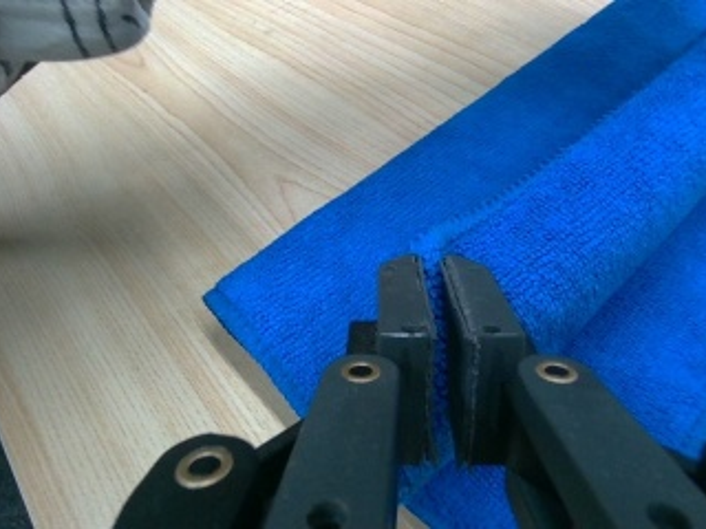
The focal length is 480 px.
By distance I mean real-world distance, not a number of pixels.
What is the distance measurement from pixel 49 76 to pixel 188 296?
204 mm

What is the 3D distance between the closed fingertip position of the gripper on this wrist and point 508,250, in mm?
22

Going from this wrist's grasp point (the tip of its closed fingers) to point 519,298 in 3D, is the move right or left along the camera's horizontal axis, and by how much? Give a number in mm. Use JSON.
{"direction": "right", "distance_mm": 18}

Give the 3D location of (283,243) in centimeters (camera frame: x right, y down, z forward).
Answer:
(-2.3, -0.7, 16.7)

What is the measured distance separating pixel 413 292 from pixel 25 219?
203 mm

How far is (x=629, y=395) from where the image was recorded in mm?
119

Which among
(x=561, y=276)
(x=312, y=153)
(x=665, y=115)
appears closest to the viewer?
(x=561, y=276)

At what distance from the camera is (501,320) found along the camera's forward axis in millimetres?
76

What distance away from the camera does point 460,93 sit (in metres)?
0.23

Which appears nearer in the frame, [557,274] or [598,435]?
[598,435]

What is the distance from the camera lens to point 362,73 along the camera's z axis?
0.834 feet

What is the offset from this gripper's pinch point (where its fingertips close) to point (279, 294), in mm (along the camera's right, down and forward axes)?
(-40, 3, 39)

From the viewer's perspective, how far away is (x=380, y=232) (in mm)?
169

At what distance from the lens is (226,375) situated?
0.16 metres

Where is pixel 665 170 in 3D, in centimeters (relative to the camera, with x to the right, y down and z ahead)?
(8.5, -2.6, 12.4)

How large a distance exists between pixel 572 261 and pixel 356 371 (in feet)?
0.21

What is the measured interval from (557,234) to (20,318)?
18.9 cm

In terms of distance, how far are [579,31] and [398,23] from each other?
0.343 feet

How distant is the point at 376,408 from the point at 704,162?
12.8 centimetres

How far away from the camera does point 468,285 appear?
0.291 ft

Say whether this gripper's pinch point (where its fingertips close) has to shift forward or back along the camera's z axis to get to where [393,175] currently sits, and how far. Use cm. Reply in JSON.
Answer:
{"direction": "forward", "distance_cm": 7.3}

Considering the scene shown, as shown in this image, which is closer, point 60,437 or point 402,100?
point 60,437

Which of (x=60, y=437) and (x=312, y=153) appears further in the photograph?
(x=312, y=153)

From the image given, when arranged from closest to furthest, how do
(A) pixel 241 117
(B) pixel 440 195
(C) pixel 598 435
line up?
1. (C) pixel 598 435
2. (B) pixel 440 195
3. (A) pixel 241 117

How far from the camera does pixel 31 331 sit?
182mm

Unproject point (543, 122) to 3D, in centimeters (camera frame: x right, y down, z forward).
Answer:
(8.1, -6.0, 19.7)

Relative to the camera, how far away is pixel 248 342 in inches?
5.47
